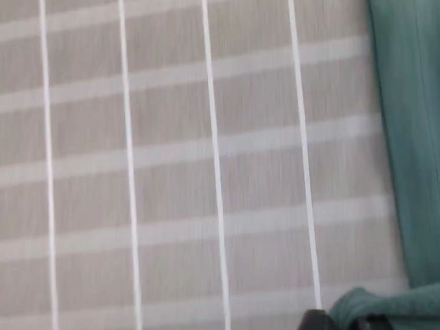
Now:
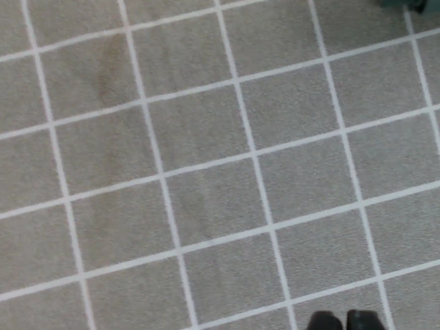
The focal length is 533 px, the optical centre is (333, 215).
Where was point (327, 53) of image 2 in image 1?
out of view
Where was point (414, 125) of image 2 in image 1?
out of view
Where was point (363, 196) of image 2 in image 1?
out of view
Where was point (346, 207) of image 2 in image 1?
out of view
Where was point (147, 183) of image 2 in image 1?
out of view
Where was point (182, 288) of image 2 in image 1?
out of view
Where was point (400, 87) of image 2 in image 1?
out of view
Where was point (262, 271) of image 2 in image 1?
out of view
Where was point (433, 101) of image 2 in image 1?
out of view
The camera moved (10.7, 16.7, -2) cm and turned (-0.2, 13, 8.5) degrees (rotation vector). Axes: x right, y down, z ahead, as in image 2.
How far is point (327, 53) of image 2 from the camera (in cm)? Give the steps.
Same point in image 1: out of view, so can't triangulate
Depth ≈ 28.2 cm
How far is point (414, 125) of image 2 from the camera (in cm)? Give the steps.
Same point in image 1: out of view, so can't triangulate
Depth ≈ 28.2 cm
